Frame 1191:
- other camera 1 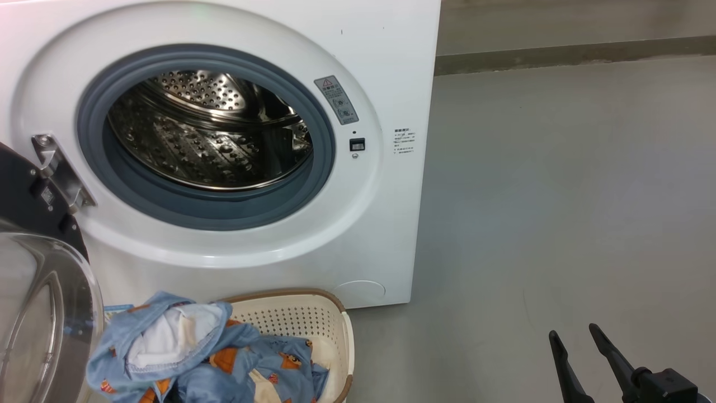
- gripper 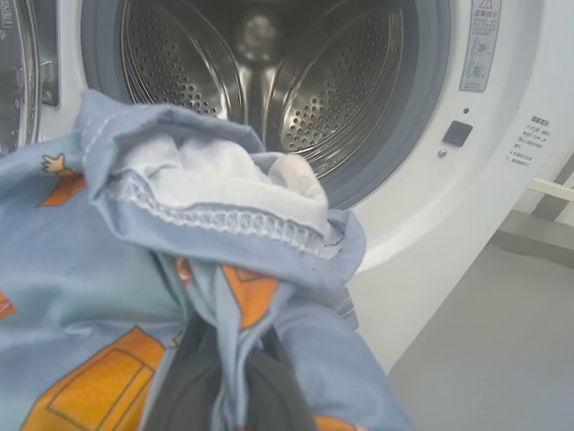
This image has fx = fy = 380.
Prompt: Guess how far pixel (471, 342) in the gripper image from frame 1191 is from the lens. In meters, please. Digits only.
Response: 0.869

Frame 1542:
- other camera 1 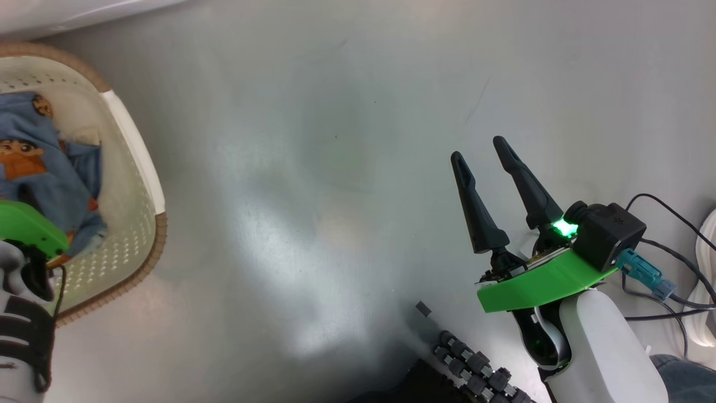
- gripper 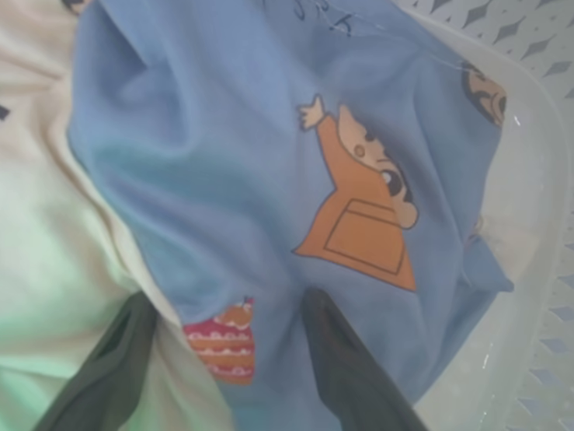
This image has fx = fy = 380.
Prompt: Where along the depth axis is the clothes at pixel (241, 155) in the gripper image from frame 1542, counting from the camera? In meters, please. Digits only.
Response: 0.071

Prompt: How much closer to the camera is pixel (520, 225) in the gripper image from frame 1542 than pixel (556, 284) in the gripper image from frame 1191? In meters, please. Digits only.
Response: 1.104

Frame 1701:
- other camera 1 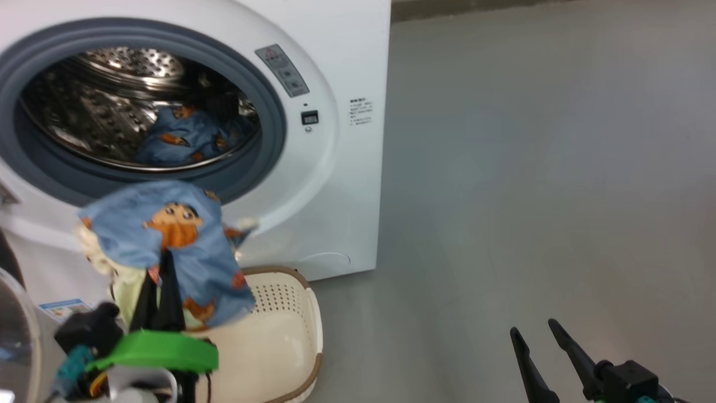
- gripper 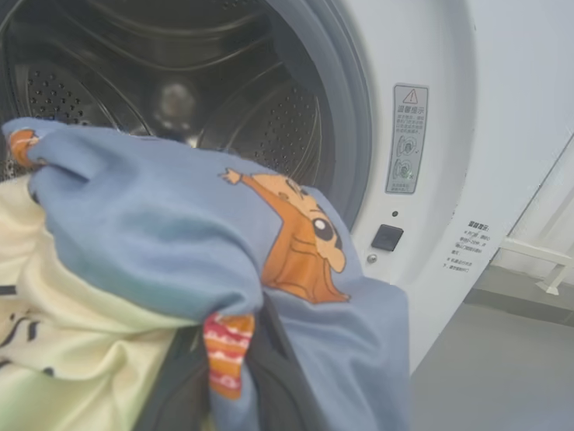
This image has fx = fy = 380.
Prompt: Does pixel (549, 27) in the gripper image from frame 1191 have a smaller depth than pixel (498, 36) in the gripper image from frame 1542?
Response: No.

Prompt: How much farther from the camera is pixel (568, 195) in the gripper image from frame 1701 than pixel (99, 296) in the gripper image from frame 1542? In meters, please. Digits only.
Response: 1.351

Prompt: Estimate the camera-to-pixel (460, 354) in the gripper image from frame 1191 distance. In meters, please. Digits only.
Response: 0.826

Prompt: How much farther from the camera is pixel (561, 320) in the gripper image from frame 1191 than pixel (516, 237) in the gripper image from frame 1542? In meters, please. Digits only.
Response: 0.938

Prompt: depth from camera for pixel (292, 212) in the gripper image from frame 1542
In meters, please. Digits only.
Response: 0.081

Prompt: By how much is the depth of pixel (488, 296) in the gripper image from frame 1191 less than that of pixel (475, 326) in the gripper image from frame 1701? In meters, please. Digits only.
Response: 0.169

